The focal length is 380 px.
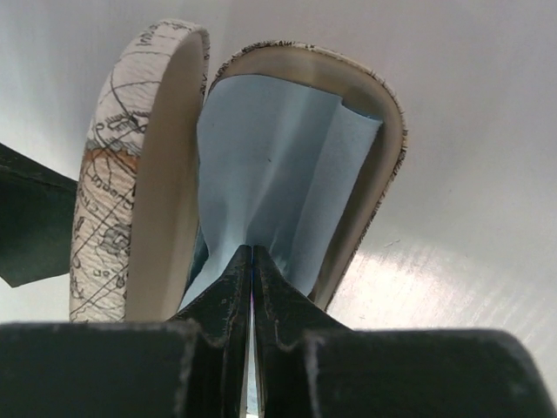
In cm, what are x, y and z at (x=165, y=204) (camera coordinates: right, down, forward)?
(-2.8, -0.1, 9.0)

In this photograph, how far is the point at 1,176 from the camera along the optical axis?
0.391 ft

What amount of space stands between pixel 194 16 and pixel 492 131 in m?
0.108

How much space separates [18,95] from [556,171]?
228mm

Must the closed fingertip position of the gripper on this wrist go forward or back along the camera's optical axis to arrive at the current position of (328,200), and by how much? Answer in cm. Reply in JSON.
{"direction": "back", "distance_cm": 2.6}

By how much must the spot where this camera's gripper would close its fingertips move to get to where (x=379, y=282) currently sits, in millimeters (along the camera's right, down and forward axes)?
(51, 12, 0)

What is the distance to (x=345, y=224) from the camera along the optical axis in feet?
0.404

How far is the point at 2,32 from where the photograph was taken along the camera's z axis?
0.552 ft

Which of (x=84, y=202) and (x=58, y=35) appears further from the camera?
(x=58, y=35)

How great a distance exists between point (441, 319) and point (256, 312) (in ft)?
0.300

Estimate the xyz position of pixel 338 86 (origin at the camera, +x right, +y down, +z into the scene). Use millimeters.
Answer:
(18, -37, 114)

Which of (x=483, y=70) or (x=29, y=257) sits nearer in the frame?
(x=483, y=70)

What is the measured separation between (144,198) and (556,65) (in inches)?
4.44

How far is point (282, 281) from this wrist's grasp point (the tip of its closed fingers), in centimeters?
4.6

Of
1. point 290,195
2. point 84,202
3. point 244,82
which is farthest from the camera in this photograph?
point 290,195

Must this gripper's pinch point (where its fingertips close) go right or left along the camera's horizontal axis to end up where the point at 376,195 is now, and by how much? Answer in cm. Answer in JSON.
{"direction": "right", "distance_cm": 4.1}

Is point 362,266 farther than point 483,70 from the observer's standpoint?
Yes

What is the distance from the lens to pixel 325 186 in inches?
4.85

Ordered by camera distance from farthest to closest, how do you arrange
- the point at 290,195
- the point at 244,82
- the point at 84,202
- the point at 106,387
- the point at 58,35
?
the point at 58,35 > the point at 290,195 > the point at 244,82 > the point at 84,202 > the point at 106,387

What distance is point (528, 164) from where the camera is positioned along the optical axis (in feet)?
0.382

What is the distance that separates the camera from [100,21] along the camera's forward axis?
0.148m

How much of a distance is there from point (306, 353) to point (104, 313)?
0.187 ft

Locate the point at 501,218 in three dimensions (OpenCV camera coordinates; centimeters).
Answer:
(7.2, 0.3, 12.5)

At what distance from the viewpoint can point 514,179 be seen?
0.119 meters

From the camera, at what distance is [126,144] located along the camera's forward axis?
58mm

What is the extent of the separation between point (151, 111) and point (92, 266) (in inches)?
1.25

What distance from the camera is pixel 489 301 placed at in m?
0.137
